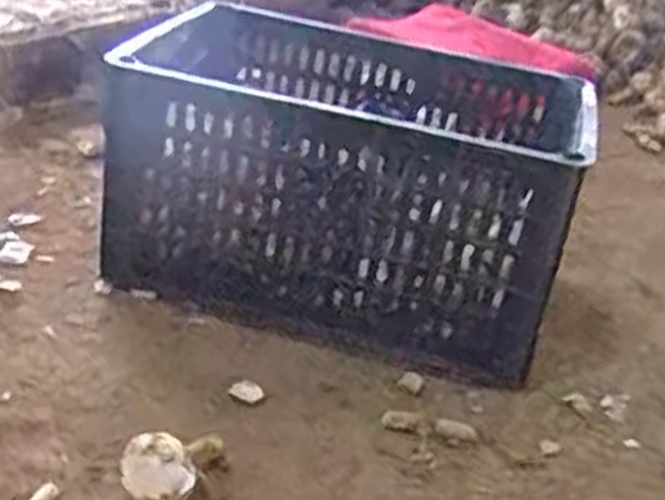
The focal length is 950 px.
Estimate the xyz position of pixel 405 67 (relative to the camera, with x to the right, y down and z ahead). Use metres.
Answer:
(0.095, -0.237, 1.259)

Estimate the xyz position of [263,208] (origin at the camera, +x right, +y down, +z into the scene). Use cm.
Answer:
(-6.8, -4.0, 93.8)

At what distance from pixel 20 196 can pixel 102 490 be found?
1.846ft

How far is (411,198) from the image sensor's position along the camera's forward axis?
0.918 meters

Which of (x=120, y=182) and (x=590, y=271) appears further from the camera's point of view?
(x=590, y=271)

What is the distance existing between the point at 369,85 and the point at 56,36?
55.3 cm

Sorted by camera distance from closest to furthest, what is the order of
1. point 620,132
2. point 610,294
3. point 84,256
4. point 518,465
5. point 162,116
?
1. point 518,465
2. point 162,116
3. point 84,256
4. point 610,294
5. point 620,132

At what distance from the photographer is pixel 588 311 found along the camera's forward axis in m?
1.154

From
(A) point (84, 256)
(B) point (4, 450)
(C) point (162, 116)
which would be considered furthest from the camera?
(A) point (84, 256)

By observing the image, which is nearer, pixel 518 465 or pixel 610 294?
pixel 518 465

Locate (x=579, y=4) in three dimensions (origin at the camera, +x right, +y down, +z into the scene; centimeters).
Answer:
(54.7, -54.2, 215.1)

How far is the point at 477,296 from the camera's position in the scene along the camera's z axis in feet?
3.093

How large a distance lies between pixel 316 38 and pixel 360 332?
1.318ft

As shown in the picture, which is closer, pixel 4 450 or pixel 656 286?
pixel 4 450

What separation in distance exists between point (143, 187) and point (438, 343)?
0.334 metres

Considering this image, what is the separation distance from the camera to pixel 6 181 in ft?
3.937

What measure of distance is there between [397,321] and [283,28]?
416 millimetres

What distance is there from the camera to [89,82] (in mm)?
1441

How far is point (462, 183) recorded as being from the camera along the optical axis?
35.86 inches

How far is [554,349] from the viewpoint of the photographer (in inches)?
39.56

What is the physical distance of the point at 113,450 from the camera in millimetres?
756

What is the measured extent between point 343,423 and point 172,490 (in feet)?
0.684

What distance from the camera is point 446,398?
2.958 feet
